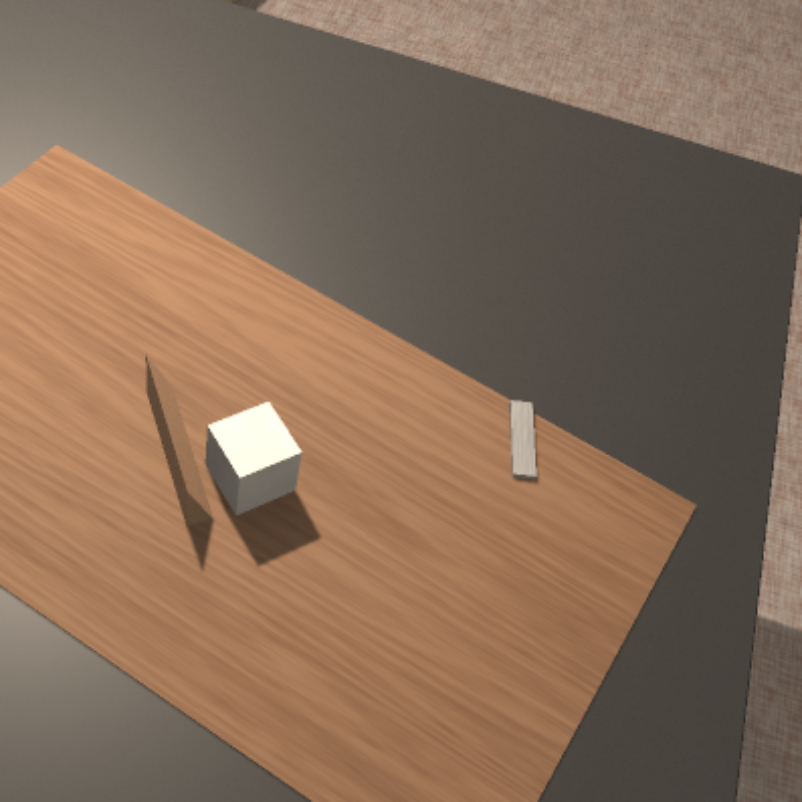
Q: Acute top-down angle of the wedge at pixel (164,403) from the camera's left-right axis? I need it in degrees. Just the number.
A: 69
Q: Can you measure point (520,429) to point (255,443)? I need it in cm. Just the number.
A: 23
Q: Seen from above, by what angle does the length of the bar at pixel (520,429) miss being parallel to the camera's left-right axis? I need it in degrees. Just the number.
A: 88
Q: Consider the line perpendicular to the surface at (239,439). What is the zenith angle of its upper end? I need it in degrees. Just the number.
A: 0
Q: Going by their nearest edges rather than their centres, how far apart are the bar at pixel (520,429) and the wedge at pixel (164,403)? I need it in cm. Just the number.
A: 24
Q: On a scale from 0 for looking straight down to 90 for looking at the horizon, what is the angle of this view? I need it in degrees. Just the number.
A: 38
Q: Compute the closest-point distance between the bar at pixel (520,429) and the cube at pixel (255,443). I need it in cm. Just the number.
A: 17
